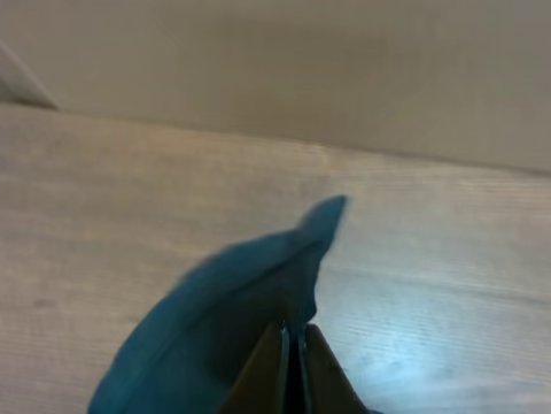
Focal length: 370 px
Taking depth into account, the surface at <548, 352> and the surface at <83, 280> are 51.6 cm apart.
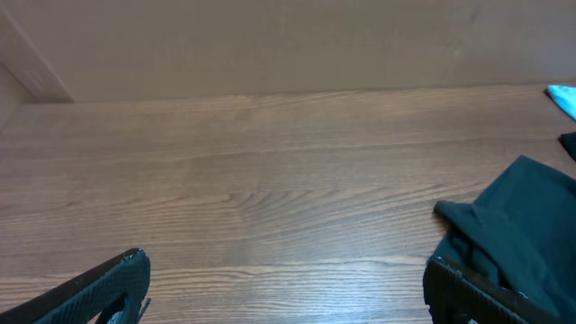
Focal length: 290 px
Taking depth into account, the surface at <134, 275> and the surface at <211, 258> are 36.7 cm apart.
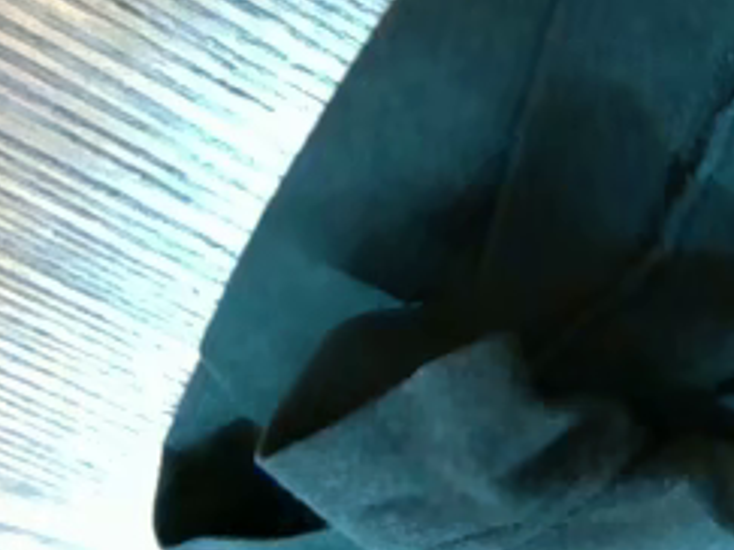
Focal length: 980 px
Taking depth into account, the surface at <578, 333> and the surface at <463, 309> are 1.7 cm apart.
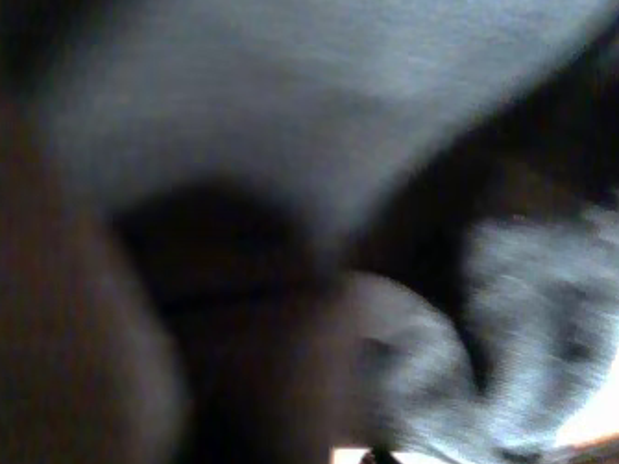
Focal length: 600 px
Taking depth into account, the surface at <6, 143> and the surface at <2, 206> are 0.9 cm apart.
